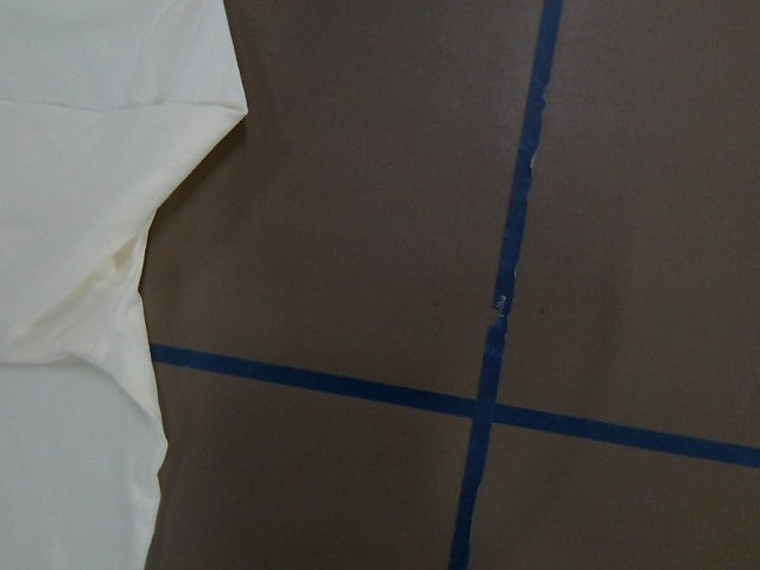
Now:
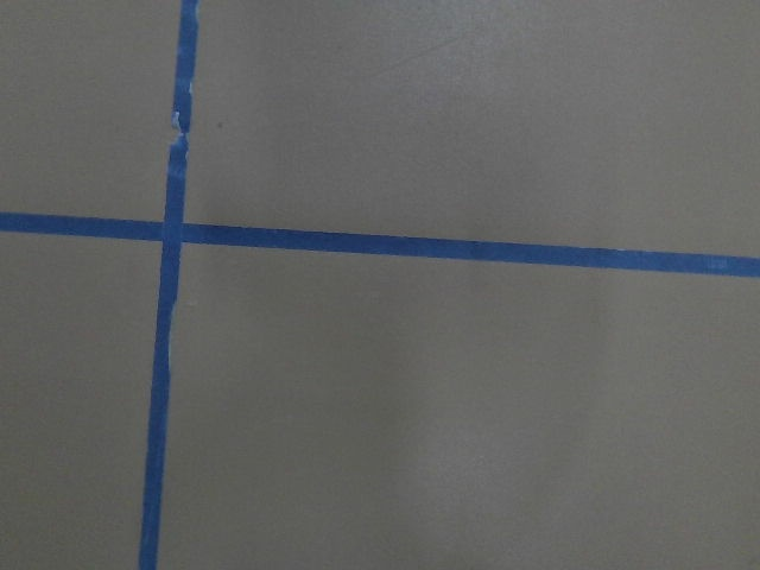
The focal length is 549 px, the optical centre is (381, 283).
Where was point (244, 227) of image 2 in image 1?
[557, 414]
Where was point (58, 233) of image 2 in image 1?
[371, 398]
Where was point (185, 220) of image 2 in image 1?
[499, 401]
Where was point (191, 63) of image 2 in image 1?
[518, 247]
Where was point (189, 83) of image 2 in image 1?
[513, 266]
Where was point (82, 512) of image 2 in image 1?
out of view
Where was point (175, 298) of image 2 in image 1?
[481, 477]
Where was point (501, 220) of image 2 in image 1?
out of view
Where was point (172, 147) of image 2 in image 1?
[491, 328]
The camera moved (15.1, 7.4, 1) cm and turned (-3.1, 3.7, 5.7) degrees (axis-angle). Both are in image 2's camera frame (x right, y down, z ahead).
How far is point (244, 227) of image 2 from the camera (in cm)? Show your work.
Match in image 1: (557, 414)
Lens distortion: small
With the camera's turn undone = (557, 414) rotated by (3.1, -3.7, -5.7) degrees = (527, 365)
Shift in x = 527 - 244 = 283 px
Pixels from centre = 527 - 381 = 146 px
Depth = (focal length * move right - pixels from centre * move ahead) / shift = (549 * 15.1 - 146 * 1) / 283 = (8289.9 - 146) / 283 = 8143.9 / 283 = 28.8 cm
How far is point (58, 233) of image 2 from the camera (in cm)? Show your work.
Match in image 1: (371, 398)
Lens distortion: small
With the camera's turn undone = (371, 398) rotated by (3.1, -3.7, -5.7) degrees = (346, 370)
Shift in x = 346 - 58 = 288 px
Pixels from centre = 346 - 381 = -35 px
Depth = (focal length * move right - pixels from centre * move ahead) / shift = (549 * 15.1 - (-35) * 1) / 288 = (8289.9 - (-35)) / 288 = 8324.9 / 288 = 28.9 cm
